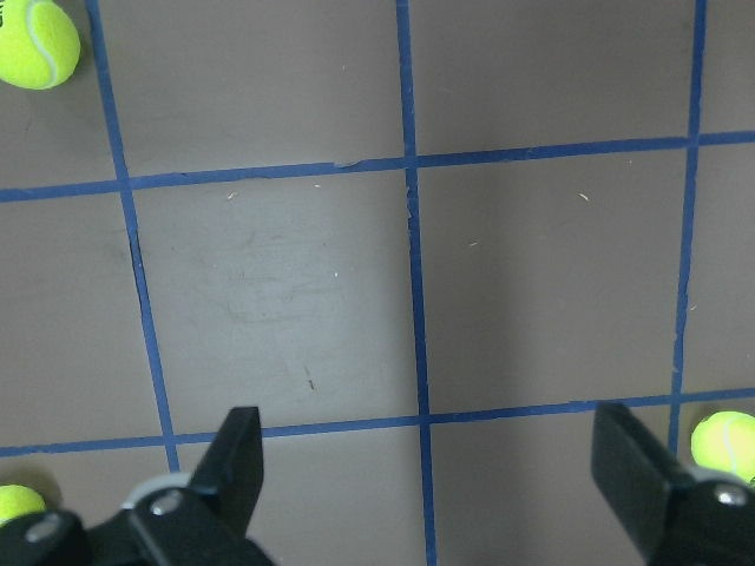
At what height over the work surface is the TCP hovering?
32.3 cm
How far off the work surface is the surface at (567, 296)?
0.0 cm
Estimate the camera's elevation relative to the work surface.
46.8 cm
